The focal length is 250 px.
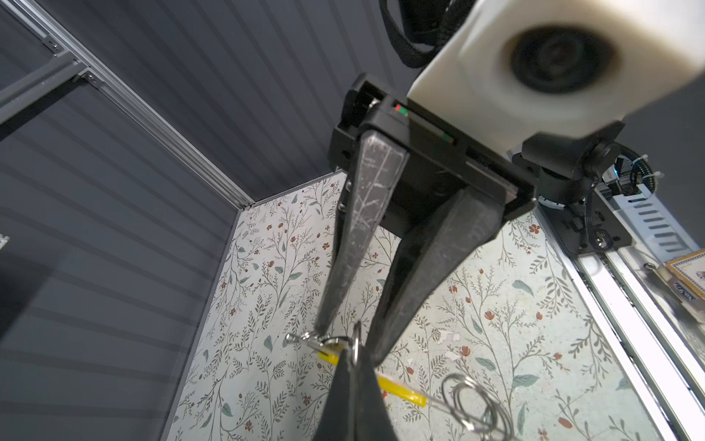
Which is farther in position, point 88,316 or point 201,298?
point 201,298

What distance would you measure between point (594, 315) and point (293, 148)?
67.2 centimetres

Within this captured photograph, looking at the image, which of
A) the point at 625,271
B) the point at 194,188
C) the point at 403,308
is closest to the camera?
the point at 403,308

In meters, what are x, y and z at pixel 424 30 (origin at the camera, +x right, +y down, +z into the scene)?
(0.041, -0.101, 0.141)

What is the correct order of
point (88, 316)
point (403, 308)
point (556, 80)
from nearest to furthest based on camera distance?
1. point (556, 80)
2. point (403, 308)
3. point (88, 316)

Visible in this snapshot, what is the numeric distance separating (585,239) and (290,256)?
0.524 metres

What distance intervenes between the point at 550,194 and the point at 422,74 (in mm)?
364

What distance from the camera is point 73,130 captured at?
485mm

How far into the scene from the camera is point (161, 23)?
47.8cm

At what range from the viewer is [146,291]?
0.531 metres

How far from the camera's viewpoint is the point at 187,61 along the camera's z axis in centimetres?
52.8

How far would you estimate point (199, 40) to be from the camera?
0.498 meters

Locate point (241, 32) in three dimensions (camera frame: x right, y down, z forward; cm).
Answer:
(-22.1, -34.7, 48.8)

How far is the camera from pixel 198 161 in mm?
703

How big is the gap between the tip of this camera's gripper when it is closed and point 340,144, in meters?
0.104

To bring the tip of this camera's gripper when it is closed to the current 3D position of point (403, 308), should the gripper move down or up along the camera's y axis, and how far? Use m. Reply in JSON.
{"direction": "up", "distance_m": 0.018}

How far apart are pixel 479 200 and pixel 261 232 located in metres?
0.650

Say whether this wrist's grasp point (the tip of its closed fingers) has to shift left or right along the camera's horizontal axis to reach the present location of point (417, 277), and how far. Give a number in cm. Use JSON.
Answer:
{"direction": "right", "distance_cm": 2.7}

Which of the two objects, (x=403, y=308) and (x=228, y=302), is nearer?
(x=403, y=308)

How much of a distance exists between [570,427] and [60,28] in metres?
0.991

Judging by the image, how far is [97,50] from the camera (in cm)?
51.4

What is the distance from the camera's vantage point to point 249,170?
2.471 feet

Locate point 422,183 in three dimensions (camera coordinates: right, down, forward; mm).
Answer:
(33, -16, 118)

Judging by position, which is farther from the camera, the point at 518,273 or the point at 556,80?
the point at 518,273

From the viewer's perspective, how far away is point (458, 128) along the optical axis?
4.59 inches

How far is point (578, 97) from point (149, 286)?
0.711m

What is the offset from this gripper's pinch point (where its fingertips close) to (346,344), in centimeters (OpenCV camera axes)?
(-0.3, 1.3, 4.4)
